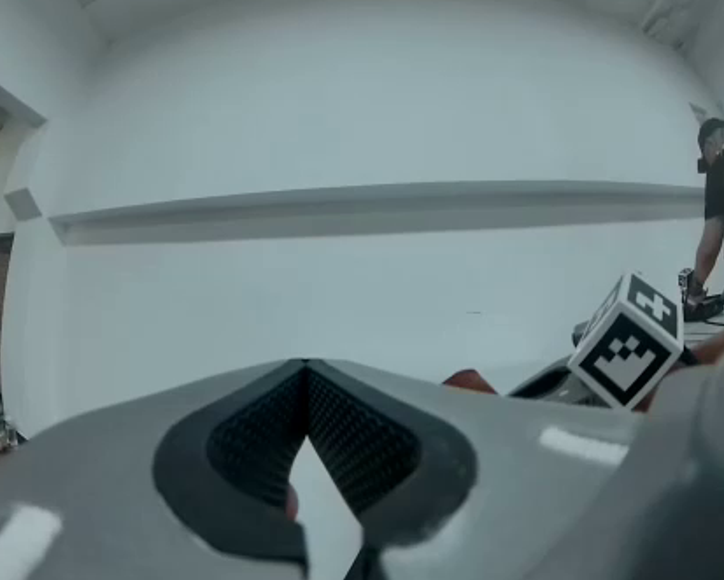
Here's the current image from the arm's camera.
Find the depth of the surface at (339, 342). Reply in plain English.
About 1.023 m.
Checking: how far is the surface at (481, 349) from my camera right now? Reply in plain English.
Looks like 1.054 m.
How far from the surface at (339, 342) is the surface at (493, 251)? Reply in plain English.
About 0.714 m.
Depth of the surface at (383, 363) from the viewer? Reply in plain English.
Close to 1.027 m.
